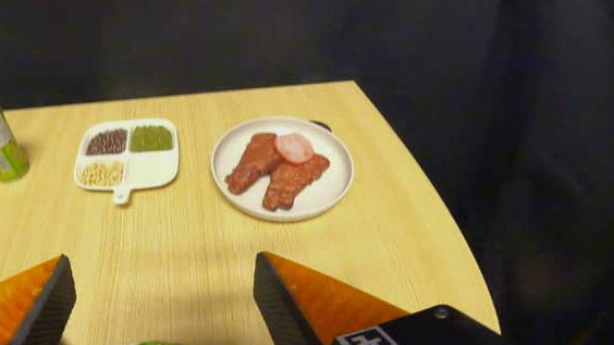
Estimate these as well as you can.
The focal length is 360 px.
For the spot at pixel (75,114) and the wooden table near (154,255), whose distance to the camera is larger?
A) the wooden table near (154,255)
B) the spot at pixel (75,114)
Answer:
B)
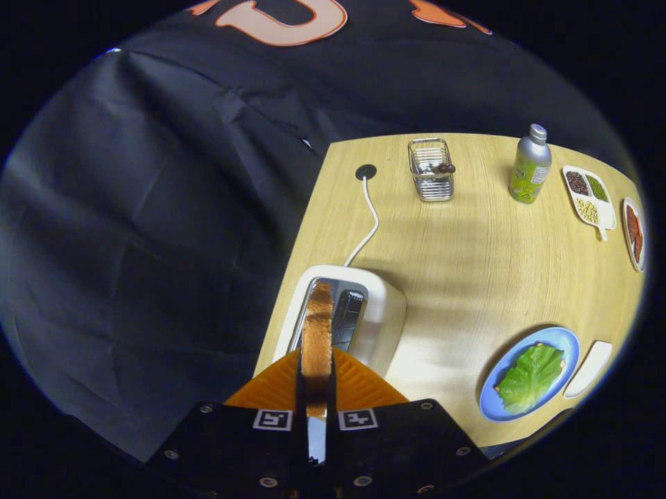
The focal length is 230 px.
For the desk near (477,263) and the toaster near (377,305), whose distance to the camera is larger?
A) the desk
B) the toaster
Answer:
A)
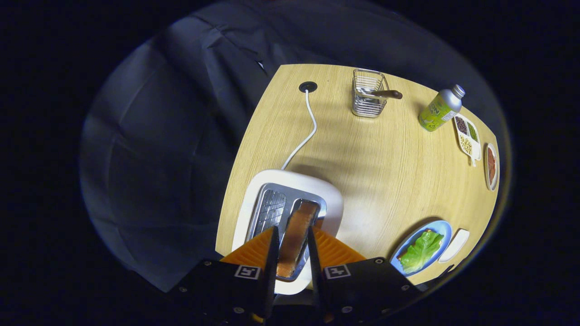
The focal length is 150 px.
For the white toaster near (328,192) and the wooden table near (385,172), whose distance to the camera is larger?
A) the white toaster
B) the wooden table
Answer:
B)
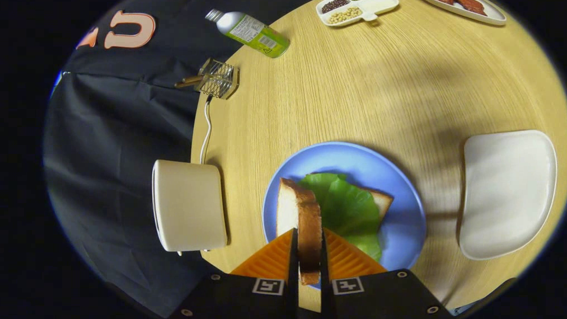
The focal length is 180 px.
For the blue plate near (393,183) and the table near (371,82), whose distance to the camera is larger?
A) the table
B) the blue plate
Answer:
A)
